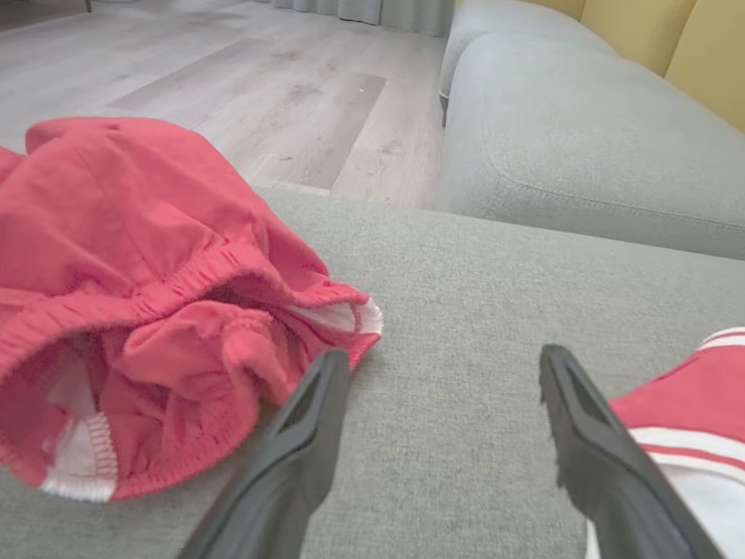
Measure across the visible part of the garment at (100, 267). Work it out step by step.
Actual span ~ 12.8 cm
Edges: (20, 154), (230, 451)
Span in the image = sqrt((230 - 20)**2 + (451 - 154)**2) = 364 px
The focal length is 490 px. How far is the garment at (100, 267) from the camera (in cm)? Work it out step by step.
Distance from the camera = focal length * actual span / span in the image = 490 * 12.8 / 364 = 17.2 cm
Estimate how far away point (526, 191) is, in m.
0.586
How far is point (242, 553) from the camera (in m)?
0.061
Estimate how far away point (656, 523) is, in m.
0.065
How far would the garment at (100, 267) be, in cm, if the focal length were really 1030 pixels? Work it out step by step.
Distance from the camera = focal length * actual span / span in the image = 1030 * 12.8 / 364 = 36.2 cm
